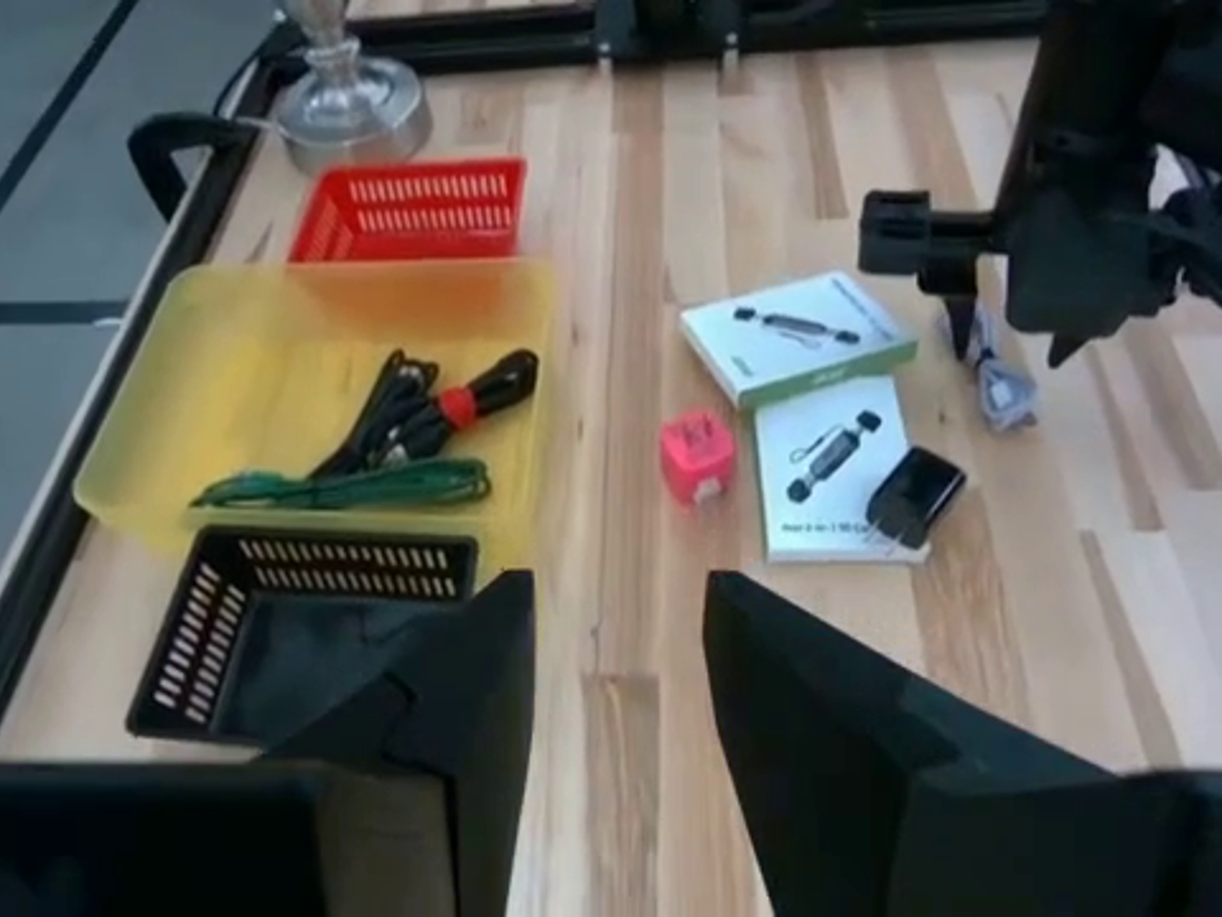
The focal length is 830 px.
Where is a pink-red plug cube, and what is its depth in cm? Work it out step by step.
Location: (693, 436)
Edge pixels: (694, 414), (702, 500)
Size in pixels = √((702 - 694)² + (500 - 414)²) = 86 px
Real size ≈ 4.9 cm
Depth = focal length · real size / size in pixels = 830 · 4.9 / 86 = 47.3 cm
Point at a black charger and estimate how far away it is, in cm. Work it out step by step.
Location: (920, 487)
Edge pixels: (888, 535), (941, 458)
Size in pixels = √((941 - 888)² + (535 - 458)²) = 93 px
Real size ≈ 4.7 cm
Depth = focal length · real size / size in pixels = 830 · 4.7 / 93 = 41.9 cm
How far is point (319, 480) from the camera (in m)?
0.480
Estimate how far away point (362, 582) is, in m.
0.450
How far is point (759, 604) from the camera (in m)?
0.093
